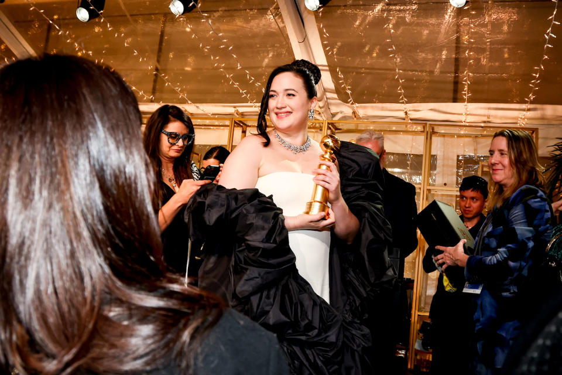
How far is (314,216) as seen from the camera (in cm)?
187

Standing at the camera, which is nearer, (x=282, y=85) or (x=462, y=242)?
(x=282, y=85)

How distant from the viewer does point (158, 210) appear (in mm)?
2289

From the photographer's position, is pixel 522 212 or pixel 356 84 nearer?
pixel 522 212

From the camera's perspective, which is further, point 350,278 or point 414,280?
point 414,280

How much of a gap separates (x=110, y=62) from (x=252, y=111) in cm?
212

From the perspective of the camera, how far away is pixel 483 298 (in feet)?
8.34

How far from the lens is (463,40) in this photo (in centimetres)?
516

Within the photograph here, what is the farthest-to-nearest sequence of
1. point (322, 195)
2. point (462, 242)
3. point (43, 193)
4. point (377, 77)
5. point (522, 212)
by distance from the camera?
point (377, 77) → point (462, 242) → point (522, 212) → point (322, 195) → point (43, 193)

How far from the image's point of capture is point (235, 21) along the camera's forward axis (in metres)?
5.52

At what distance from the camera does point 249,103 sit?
6797 millimetres

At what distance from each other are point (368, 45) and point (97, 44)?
3.62 metres

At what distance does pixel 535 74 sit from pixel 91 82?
235 inches

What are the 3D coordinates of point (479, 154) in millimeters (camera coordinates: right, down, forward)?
(2742, -450, 6375)

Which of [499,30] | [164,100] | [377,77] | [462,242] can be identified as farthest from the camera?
[164,100]

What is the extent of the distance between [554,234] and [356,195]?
45.9 inches

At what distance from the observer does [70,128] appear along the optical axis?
67 cm

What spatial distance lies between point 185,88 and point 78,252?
253 inches

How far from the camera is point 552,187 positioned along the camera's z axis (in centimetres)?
445

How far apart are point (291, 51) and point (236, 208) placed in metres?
4.30

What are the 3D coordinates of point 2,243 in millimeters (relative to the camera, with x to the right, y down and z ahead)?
(-382, 77, 632)

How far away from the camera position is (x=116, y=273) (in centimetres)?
70

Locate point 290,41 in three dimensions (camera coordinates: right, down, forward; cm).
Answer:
(11, -173, 545)
